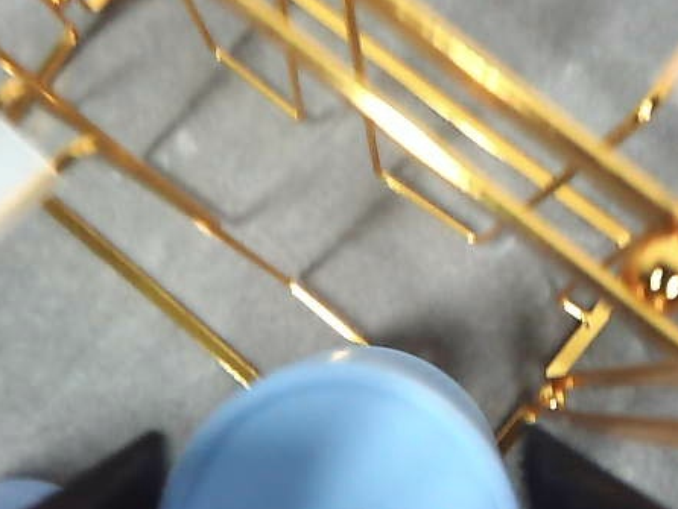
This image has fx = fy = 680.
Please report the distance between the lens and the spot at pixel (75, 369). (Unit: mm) 260 mm.
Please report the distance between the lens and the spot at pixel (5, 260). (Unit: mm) 270 mm.
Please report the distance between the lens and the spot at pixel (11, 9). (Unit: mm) 288 mm.
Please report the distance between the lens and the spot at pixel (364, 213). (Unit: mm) 259 mm.
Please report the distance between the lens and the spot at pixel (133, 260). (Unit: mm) 265 mm.
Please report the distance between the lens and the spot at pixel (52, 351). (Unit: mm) 262 mm.
